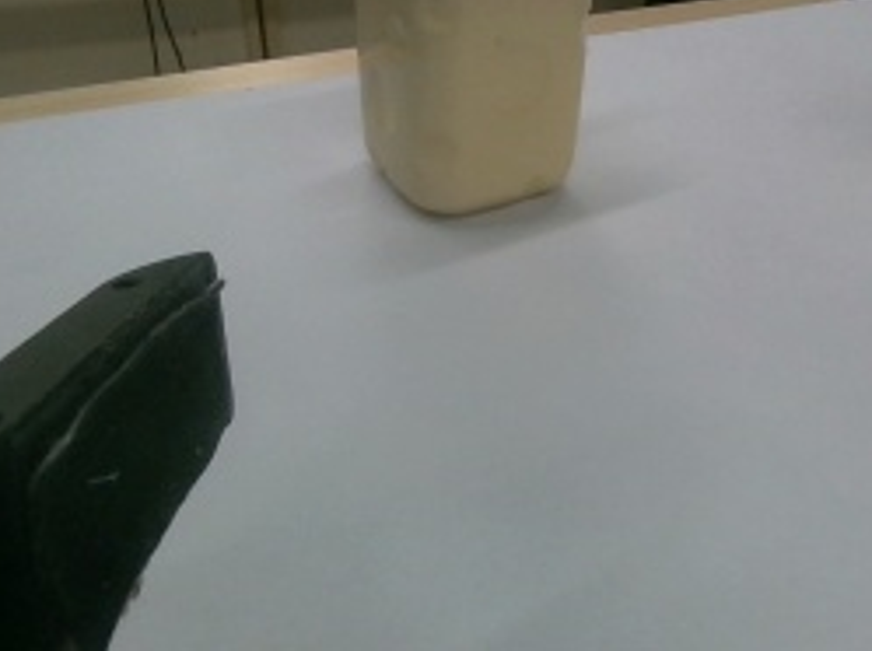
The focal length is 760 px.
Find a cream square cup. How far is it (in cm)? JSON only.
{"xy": [471, 57], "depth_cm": 28.7}
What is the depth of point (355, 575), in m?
0.19
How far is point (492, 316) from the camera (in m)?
0.28
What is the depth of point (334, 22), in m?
1.58
